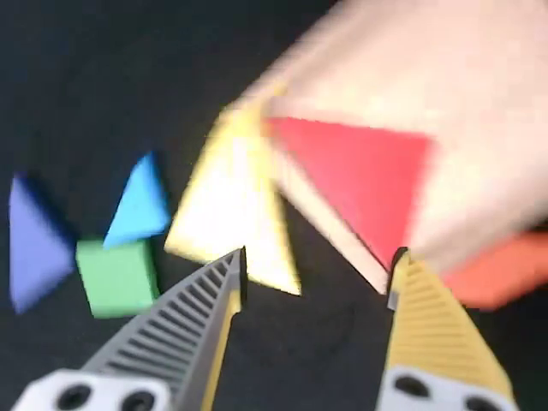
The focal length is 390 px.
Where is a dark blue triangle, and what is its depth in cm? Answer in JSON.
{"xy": [34, 244], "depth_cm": 19.1}
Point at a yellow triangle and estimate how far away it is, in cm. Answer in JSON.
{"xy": [232, 215], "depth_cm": 18.0}
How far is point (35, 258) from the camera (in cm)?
19.3
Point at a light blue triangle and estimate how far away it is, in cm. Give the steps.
Location: (141, 201)
Opposite edges: (121, 196), (170, 215)
Span in the image = √((170 − 121)² + (215 − 196)²) = 53 px
Actual span ≈ 2.4 cm
Distance from the camera = focal length × actual span / span in the image = 390 × 2.4 / 53 = 17.7 cm
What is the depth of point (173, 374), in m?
0.077
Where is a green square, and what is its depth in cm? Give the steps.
Location: (116, 276)
Opposite edges: (82, 281), (155, 271)
Span in the image = √((155 − 82)² + (281 − 271)²) = 74 px
Actual span ≈ 3.6 cm
Distance from the camera = focal length × actual span / span in the image = 390 × 3.6 / 74 = 19.0 cm
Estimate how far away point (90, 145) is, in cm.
18.0
